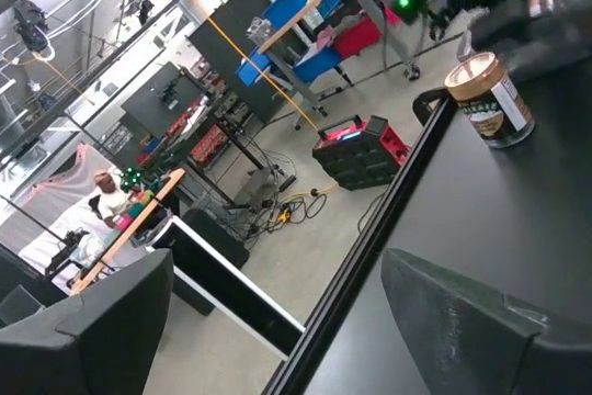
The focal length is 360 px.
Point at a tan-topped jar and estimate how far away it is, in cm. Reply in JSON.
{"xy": [478, 82], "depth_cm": 41.2}
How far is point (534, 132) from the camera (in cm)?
44.1
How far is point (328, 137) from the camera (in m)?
2.23
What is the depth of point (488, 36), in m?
0.48
